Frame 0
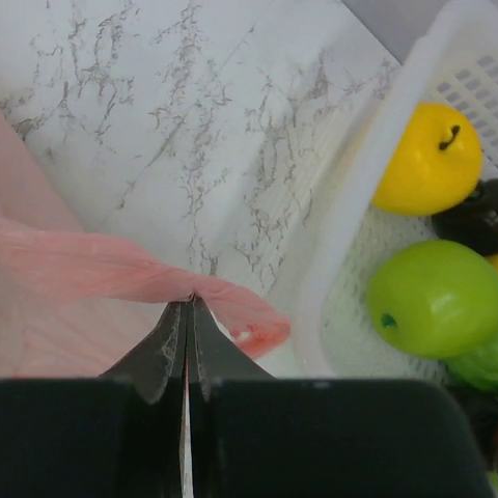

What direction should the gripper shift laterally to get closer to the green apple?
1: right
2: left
1
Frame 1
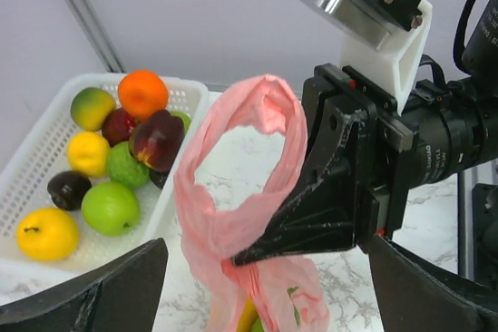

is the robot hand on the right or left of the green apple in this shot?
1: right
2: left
1
